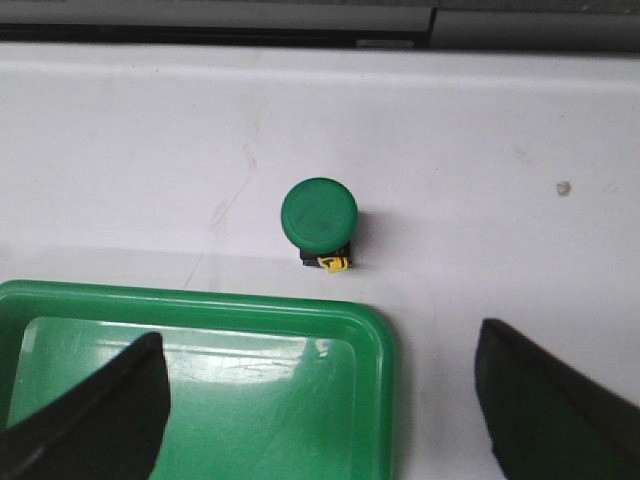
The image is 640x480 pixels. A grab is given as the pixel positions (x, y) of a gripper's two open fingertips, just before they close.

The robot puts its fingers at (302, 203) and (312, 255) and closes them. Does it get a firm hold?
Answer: No

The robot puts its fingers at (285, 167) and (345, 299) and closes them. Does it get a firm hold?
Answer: Yes

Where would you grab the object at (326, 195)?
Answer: [[270, 243], [376, 210]]

